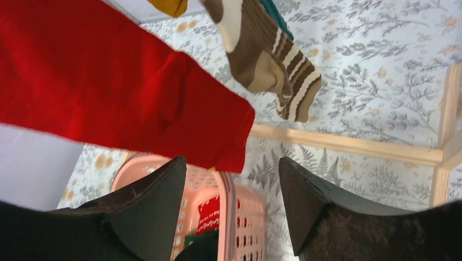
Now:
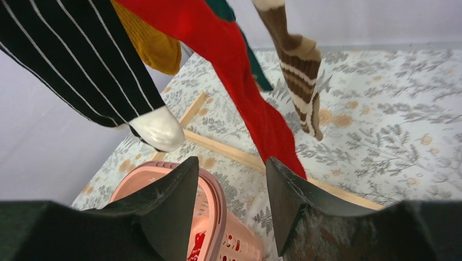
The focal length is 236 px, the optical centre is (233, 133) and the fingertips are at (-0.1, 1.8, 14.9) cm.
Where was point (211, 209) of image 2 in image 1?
[218, 182]
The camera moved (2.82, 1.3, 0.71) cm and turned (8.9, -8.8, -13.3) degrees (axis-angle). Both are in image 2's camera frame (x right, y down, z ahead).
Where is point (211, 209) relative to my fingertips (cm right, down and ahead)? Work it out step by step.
Same point in image 1: (218, 182)
Lens distortion: small
With the camera's turn undone = (218, 182) rotated by (-8.9, 8.8, 13.3) degrees = (238, 221)
Shift in x = 238 - 211 = 27 px
Pixels from centre = 238 - 233 = 5 px
Depth = (focal length · move right - pixels from centre · move ahead) / shift = (236 · 2.82 - 5 · 0.71) / 27 = (665.52 - 3.55) / 27 = 661.97 / 27 = 24.5 cm
Right of the camera = (x - centre x) · depth / focal length = (211 - 233) · 24.5 / 236 = -2.3 cm
Down from the camera = (y - centre y) · depth / focal length = (209 - 133) · 24.5 / 236 = 7.9 cm
Offset = (right, down, depth) - fingertips = (-2.3, 7.9, 24.5) - (-0.1, 1.8, 14.9) = (-2.2, 6.1, 9.6) cm
Is that point where the fingertips would close? no
